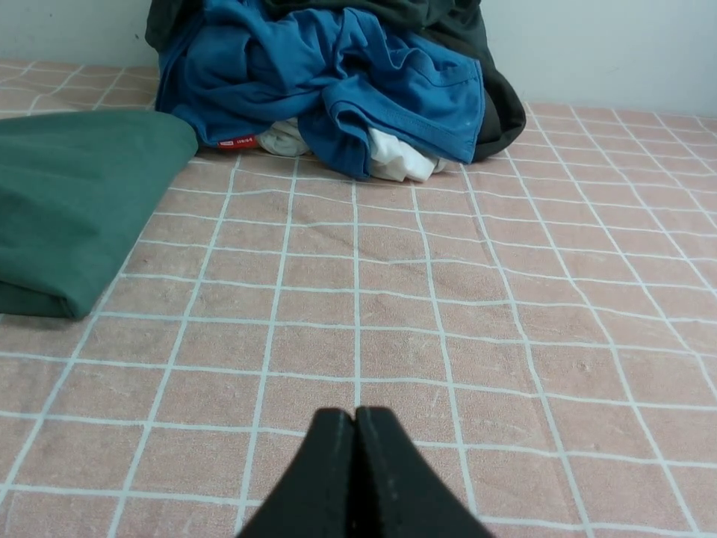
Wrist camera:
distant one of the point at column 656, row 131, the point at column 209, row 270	The point at column 656, row 131.
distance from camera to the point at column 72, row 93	63.1 centimetres.
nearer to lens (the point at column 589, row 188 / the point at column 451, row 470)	The point at column 451, row 470.
